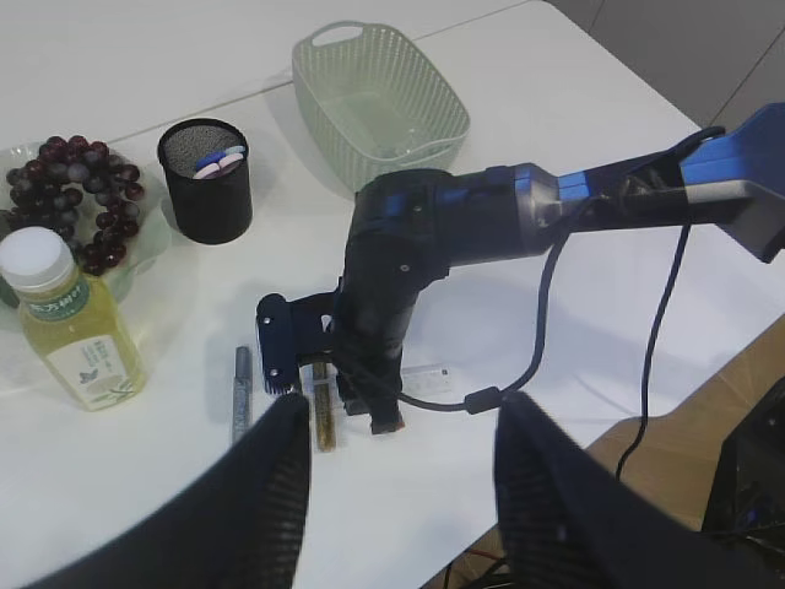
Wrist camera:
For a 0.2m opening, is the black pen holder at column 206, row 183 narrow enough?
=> Yes.
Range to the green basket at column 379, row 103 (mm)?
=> 797mm or so.
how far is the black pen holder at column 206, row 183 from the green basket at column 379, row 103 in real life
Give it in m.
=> They're about 0.316m apart.
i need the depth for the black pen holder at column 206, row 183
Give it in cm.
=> Maybe 56.2cm.
